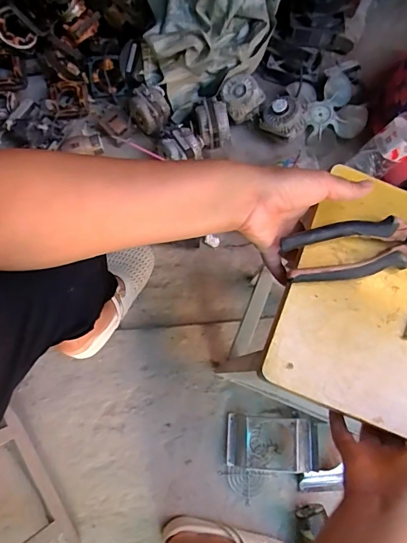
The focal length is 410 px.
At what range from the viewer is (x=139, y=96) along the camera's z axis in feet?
2.847

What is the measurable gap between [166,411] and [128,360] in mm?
120

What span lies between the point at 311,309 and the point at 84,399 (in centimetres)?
54.7

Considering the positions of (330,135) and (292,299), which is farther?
(330,135)

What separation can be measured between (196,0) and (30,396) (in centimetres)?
79.7

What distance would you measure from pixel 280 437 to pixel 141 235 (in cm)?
58.1

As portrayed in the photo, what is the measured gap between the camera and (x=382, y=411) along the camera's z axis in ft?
1.216

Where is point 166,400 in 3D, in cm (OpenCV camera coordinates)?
(-7.1, 24.5, 78.5)

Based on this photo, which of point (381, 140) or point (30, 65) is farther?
point (30, 65)

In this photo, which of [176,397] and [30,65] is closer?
[176,397]

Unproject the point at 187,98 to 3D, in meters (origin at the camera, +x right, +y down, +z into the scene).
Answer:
(-0.035, -0.384, 0.921)

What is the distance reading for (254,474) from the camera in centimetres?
74.3

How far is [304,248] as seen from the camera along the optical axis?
15.59 inches

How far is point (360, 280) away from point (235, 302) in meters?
0.446

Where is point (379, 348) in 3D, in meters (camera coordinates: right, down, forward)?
(0.165, 0.072, 0.387)

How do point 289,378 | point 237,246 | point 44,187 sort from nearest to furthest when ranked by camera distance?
point 44,187
point 289,378
point 237,246

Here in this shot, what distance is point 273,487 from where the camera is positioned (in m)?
0.737

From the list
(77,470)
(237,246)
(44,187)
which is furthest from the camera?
(237,246)

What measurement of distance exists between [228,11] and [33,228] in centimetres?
67.2

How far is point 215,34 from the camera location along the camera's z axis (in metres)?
0.810

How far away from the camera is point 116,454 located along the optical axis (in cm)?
75.5

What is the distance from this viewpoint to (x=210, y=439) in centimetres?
77.0

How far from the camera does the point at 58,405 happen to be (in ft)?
2.533
